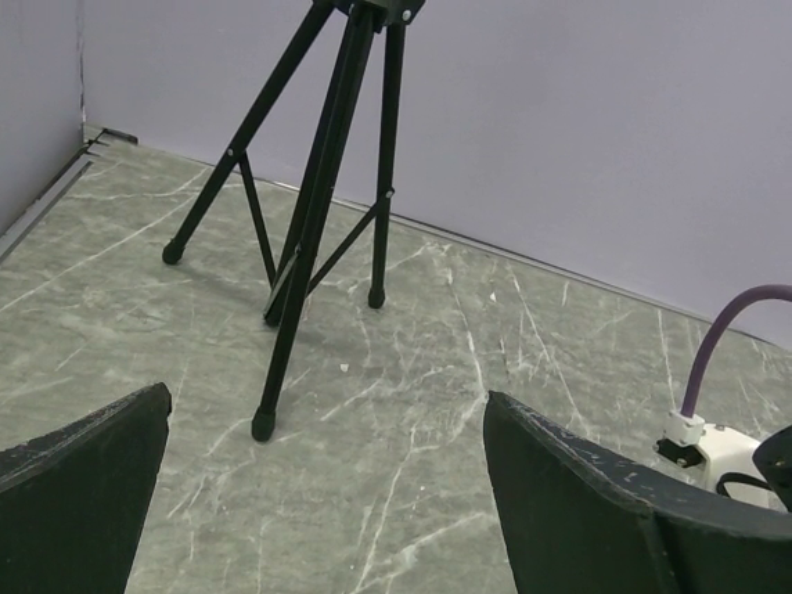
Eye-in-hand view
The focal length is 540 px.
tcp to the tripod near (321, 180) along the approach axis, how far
around 22.3 cm
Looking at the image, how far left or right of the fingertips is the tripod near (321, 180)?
left by 1.4 cm
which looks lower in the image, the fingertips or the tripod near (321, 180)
the fingertips
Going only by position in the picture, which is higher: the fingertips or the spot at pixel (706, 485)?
the fingertips
